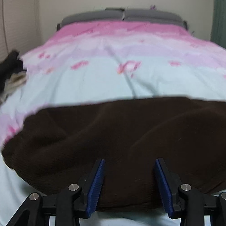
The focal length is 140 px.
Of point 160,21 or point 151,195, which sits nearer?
point 151,195

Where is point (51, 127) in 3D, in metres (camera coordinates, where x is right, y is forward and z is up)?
(-0.078, 0.163, -0.017)

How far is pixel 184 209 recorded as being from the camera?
0.172 feet

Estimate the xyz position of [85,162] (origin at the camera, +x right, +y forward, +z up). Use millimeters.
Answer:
(-29, 134, -50)

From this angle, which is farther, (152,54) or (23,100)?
(152,54)

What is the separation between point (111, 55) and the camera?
1.609 ft

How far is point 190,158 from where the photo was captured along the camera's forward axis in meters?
0.121

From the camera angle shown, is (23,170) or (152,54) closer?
(23,170)

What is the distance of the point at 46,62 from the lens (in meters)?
0.563

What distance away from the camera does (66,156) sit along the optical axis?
0.427ft

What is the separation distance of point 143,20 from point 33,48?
1.678 metres

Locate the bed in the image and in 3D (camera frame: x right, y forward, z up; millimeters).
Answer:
(109, 81), at (-11, 348, 81)

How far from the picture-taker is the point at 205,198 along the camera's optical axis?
0.184ft

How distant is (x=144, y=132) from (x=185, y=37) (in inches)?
50.23

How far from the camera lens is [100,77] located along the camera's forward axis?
363 mm

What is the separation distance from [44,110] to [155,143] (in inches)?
6.33

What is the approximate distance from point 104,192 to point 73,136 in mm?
71

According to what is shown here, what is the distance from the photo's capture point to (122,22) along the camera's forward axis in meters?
1.339

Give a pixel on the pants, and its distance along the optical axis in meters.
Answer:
(145,140), 0.147 meters
